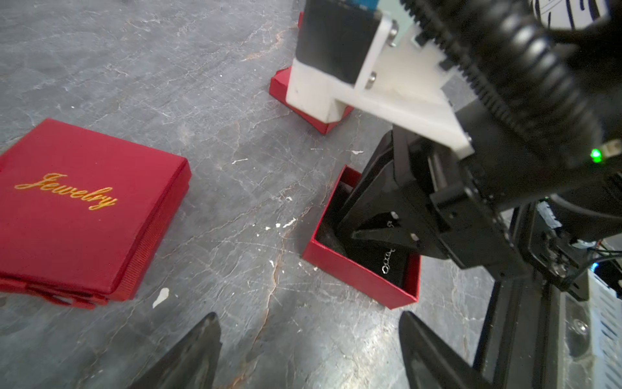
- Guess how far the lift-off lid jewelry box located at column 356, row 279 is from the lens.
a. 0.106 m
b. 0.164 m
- b
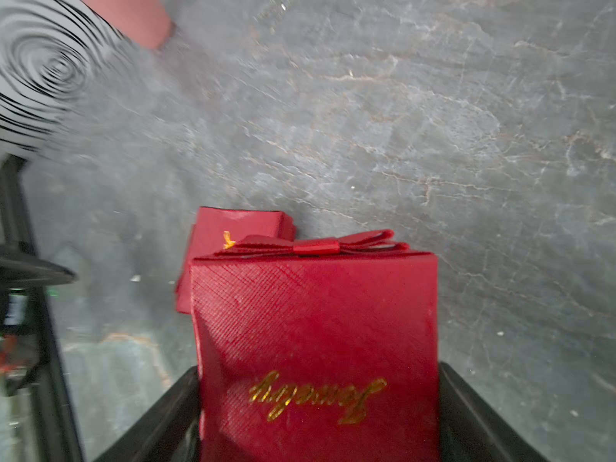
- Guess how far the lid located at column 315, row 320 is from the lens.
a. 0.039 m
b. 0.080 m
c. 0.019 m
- b
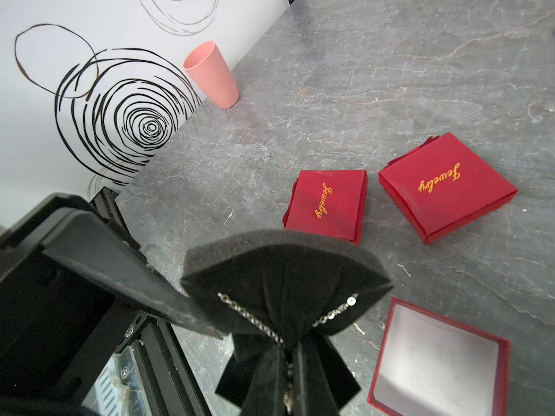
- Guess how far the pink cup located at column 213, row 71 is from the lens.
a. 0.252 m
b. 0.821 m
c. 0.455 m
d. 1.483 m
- c
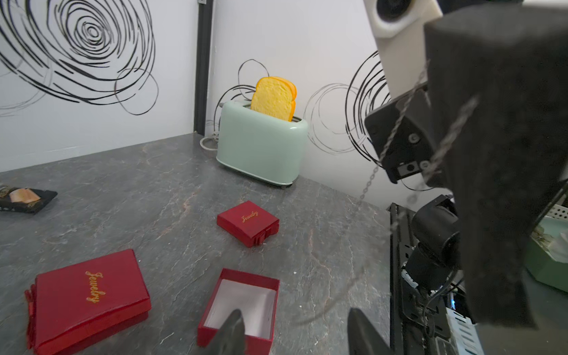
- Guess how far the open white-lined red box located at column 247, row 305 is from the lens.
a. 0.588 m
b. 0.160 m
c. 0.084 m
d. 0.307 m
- d
